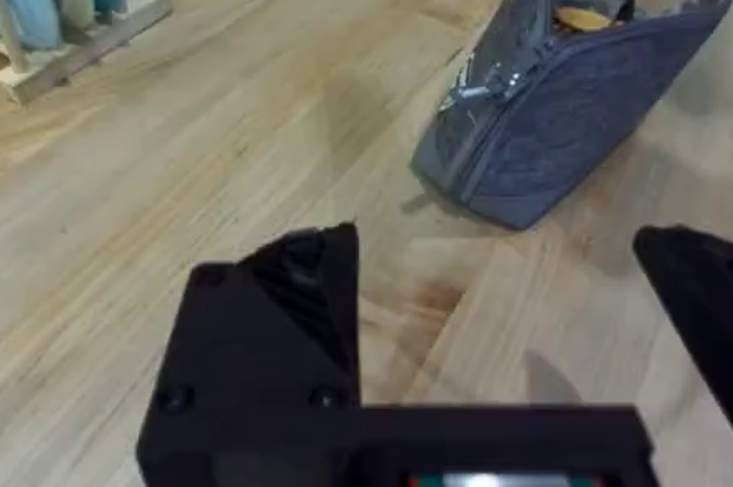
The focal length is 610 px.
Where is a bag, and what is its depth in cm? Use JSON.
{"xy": [565, 112], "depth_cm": 31.3}
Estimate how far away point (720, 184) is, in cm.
38.5
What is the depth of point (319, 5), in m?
0.45
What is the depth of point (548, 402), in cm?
27.2
